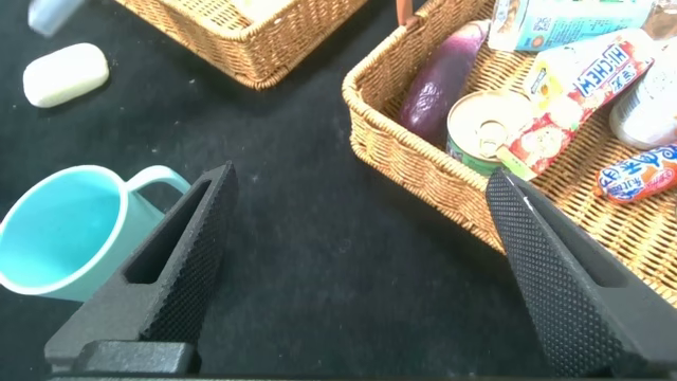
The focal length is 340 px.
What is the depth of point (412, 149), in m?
0.231
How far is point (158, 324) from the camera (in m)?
0.072
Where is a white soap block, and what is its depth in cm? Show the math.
Position in the image: (67, 73)
Edge pixels: (55, 52), (73, 97)
Size in pixels = sqrt((73 - 55)^2 + (97 - 52)^2) = 48 px
Physical size: about 5.6 cm
Depth = focal length * physical size / size in pixels = 340 * 5.6 / 48 = 39.7 cm
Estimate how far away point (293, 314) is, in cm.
25.0
